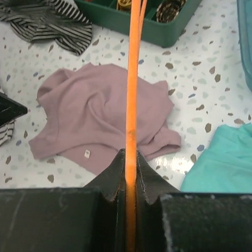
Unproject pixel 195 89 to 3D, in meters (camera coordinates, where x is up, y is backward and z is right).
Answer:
(0.081, -0.451, 0.152)

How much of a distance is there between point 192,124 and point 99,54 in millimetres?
301

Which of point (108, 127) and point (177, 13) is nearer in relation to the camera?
point (108, 127)

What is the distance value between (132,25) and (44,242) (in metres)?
0.119

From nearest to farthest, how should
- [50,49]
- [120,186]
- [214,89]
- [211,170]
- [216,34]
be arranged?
[120,186], [211,170], [214,89], [216,34], [50,49]

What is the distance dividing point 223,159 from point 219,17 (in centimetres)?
36.3

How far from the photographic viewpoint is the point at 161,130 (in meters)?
0.410

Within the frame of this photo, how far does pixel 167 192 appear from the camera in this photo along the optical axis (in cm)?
7.4

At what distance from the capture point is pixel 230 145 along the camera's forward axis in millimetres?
366

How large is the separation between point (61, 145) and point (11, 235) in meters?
0.465

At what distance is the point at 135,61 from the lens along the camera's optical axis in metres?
0.111

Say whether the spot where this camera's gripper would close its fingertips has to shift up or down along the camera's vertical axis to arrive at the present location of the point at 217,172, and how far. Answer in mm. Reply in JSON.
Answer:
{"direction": "down", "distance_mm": 62}

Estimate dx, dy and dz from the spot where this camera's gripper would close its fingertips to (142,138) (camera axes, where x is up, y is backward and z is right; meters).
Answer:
(-0.004, -0.269, 0.030)

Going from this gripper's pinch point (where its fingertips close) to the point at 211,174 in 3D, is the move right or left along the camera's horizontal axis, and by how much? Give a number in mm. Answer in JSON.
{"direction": "right", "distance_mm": 148}

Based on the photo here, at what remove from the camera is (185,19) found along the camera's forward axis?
47.6 cm

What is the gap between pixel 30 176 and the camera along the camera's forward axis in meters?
0.468

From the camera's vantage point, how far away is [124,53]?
53.0 cm

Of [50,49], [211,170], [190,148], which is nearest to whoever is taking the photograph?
[211,170]

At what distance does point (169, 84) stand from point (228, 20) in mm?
224

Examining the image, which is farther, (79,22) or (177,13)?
(79,22)

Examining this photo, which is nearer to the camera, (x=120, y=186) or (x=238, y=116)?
(x=120, y=186)

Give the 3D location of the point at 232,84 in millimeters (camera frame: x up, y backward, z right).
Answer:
(88, -435, 228)

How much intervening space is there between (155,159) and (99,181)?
0.339 m

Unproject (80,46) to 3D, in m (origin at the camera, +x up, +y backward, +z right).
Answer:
(0.217, -0.566, -0.125)

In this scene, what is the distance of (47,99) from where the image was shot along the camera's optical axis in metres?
0.465

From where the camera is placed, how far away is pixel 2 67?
2.020 ft

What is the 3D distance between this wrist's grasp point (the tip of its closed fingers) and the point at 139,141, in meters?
0.272
